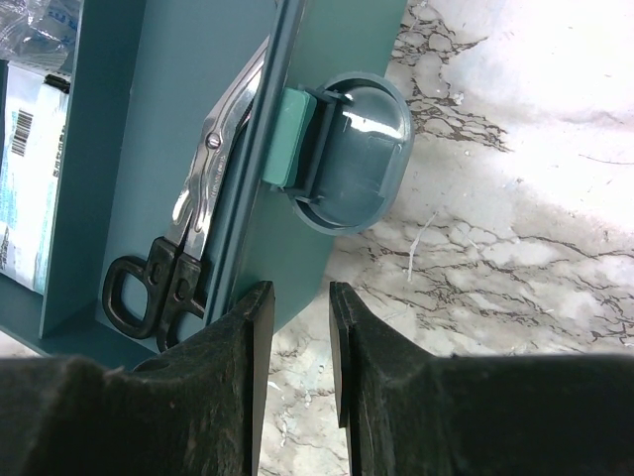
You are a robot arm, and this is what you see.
(1) In this image, which is closer: point (x=581, y=162) or point (x=322, y=36)? Tell me briefly.
Solution: Point (x=322, y=36), by the look of it.
(2) When you look at this photo, can you tell me which of the two, point (x=338, y=194) or point (x=528, y=230), is positioned farther away from the camera that took it? Tell me briefly.
Solution: Looks like point (x=528, y=230).
(3) What's the distance to point (x=91, y=410) from the camera position? Answer in a sentence.
Solution: Point (x=91, y=410) sits about 3.5 cm away.
